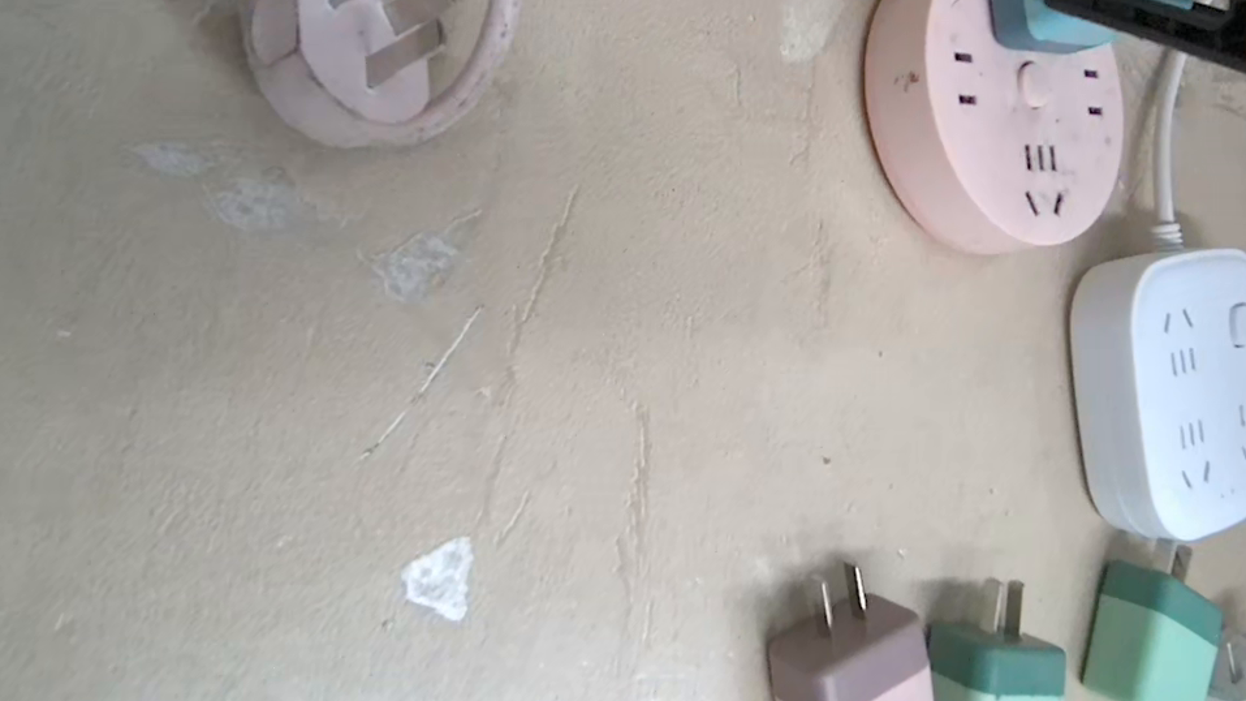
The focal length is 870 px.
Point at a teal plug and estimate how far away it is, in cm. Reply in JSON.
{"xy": [1154, 631], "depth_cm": 31.0}
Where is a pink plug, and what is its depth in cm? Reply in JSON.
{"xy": [849, 674], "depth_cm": 23.5}
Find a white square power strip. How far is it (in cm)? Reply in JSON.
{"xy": [1180, 403], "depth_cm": 32.1}
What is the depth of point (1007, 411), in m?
0.315
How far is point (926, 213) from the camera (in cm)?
28.7
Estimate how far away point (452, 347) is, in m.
0.214
